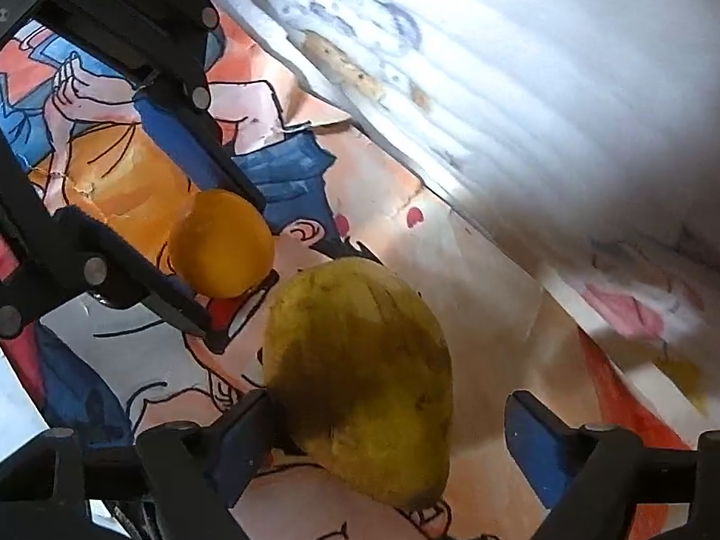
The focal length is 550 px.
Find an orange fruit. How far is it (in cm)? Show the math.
Position in the image: (222, 248)
Opposite edges: (195, 290), (251, 204)
Apparent size = sqrt((251 - 195)^2 + (290 - 204)^2) = 103 px
Actual size ≈ 3.2 cm
Depth = focal length * actual size / apparent size = 550 * 3.2 / 103 = 17.1 cm
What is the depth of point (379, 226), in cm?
20.2
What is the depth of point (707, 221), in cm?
8.1
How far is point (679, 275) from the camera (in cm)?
9.9
